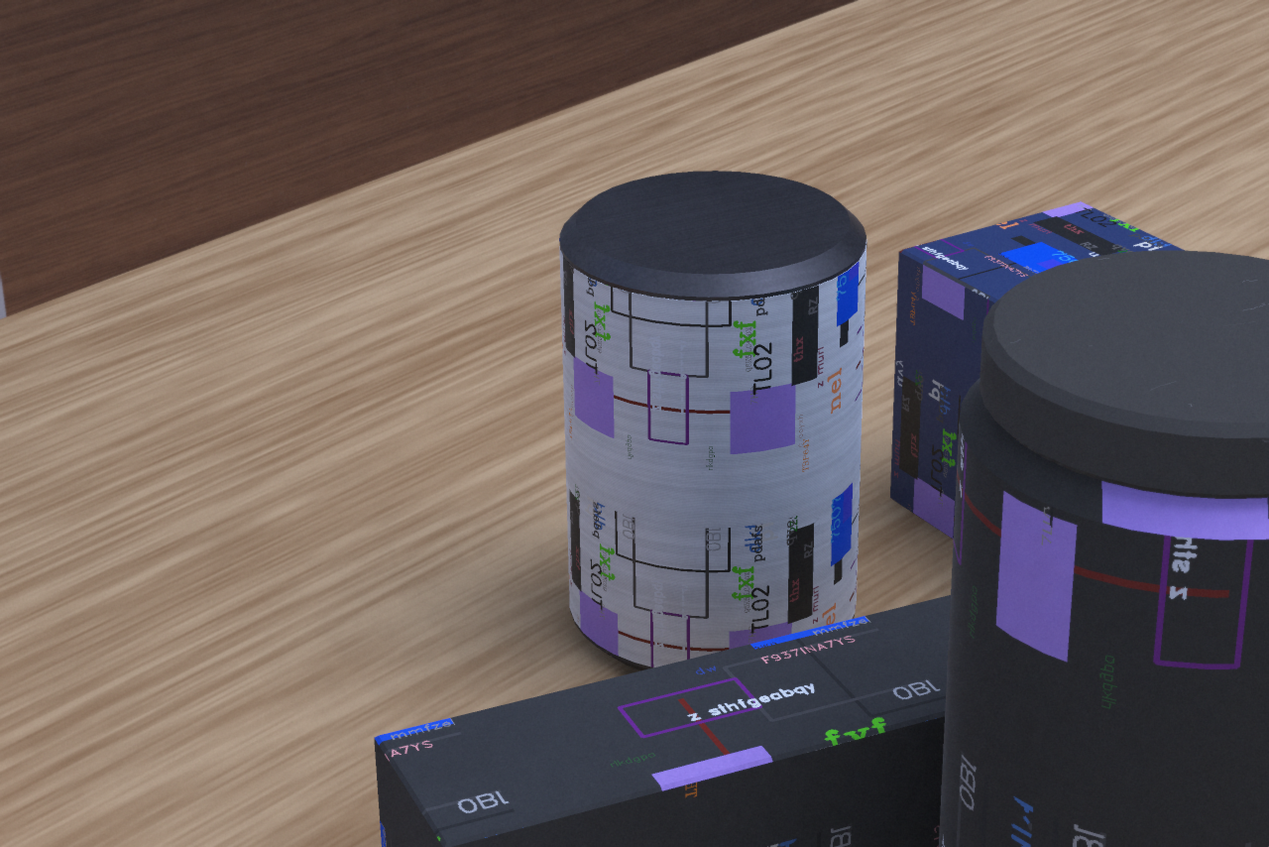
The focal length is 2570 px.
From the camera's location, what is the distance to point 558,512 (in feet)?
2.35

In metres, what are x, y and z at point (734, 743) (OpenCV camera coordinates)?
(0.021, 0.068, 0.543)

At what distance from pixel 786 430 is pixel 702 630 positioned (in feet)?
0.18

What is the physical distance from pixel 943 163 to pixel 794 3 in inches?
87.33

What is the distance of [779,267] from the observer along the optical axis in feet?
1.94

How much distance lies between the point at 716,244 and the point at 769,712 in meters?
0.12

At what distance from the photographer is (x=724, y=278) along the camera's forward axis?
23.16 inches

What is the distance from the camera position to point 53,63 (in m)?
2.97

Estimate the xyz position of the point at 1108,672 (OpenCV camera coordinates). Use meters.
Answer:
(0.086, 0.045, 0.465)

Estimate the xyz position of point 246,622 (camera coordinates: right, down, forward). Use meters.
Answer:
(-0.101, 0.052, 0.667)

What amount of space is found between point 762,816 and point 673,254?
0.14 m

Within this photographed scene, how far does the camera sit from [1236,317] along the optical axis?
482 millimetres

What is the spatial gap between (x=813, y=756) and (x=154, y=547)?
236mm

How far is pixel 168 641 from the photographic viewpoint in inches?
25.94

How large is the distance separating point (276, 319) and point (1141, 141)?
1.136ft

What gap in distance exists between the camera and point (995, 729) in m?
0.49

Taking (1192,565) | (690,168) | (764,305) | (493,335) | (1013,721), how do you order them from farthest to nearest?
(690,168), (493,335), (764,305), (1013,721), (1192,565)

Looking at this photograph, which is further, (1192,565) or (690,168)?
(690,168)

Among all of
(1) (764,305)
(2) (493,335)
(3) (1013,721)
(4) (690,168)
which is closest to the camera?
(3) (1013,721)

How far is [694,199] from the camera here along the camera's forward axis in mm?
630

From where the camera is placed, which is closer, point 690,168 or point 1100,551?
point 1100,551

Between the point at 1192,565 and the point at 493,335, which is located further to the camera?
the point at 493,335

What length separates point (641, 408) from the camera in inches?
23.78
